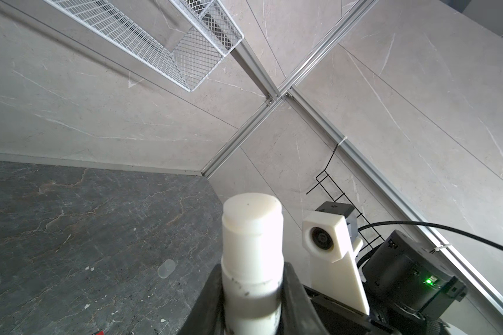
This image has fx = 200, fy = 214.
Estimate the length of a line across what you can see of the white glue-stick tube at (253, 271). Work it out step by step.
True size ≈ 2.3 cm
Opposite edges: (222, 271), (282, 271)
Size in the image = 282 − 222 = 60 px
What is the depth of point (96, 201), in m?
0.40
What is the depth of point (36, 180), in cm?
34.3
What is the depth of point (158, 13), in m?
0.34
